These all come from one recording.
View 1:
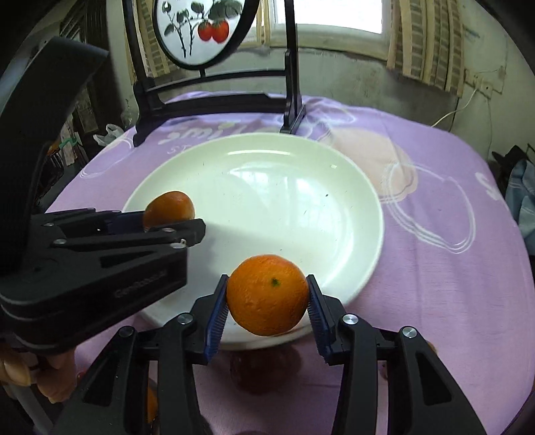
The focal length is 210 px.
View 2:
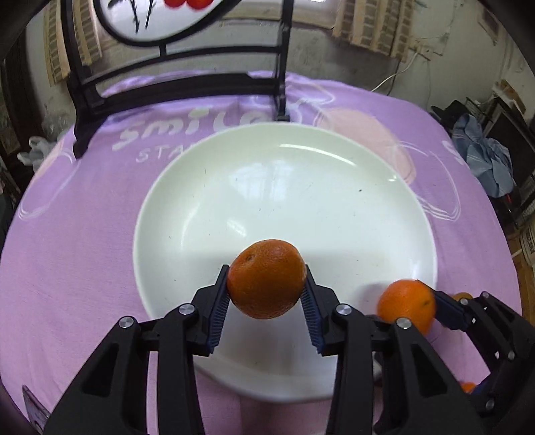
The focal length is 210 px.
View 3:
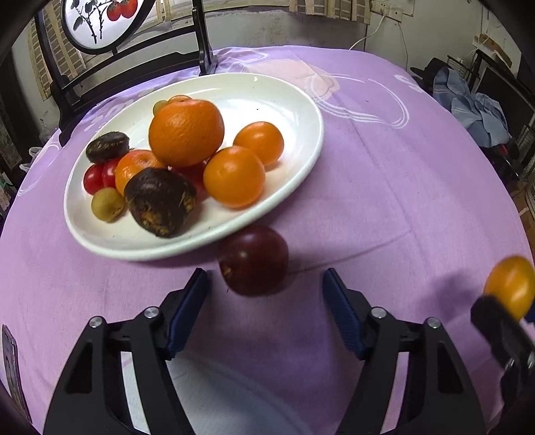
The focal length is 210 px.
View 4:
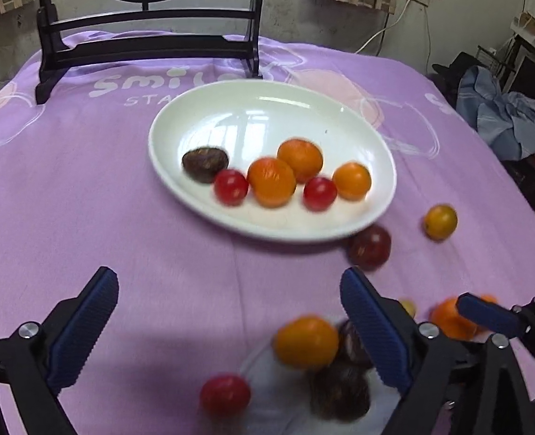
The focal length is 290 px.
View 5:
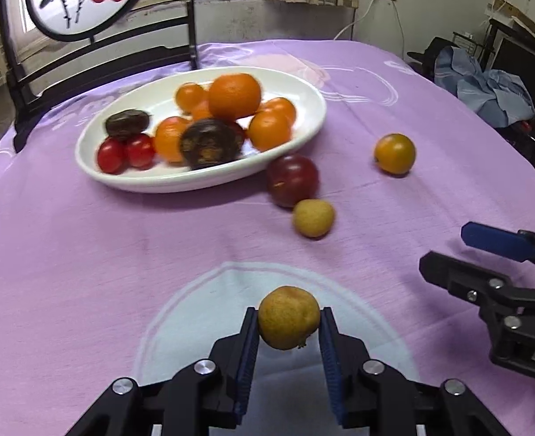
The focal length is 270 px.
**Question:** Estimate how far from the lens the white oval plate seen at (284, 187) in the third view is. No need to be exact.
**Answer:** 108 millimetres

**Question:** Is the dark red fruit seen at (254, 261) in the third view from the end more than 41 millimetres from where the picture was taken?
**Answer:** yes

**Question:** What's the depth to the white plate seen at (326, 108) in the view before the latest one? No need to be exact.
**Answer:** 356 millimetres

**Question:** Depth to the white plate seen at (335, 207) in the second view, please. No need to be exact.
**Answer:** 191 millimetres

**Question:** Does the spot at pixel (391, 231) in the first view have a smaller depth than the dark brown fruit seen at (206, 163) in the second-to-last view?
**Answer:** yes

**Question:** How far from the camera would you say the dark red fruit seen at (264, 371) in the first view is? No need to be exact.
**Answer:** 119 millimetres

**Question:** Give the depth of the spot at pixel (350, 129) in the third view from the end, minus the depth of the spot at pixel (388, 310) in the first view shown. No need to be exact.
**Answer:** 50 millimetres

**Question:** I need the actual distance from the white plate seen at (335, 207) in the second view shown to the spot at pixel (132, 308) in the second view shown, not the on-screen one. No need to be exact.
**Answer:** 203 millimetres

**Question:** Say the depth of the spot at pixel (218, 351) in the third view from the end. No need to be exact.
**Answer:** 99 millimetres

